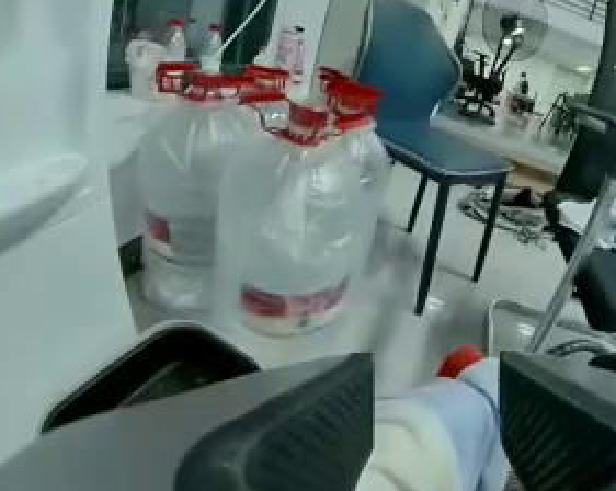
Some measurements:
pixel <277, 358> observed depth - 59 centimetres
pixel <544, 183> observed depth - 189 centimetres
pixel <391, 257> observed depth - 108 centimetres
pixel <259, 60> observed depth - 111 centimetres
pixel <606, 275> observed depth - 32 centimetres
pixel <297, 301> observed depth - 54 centimetres
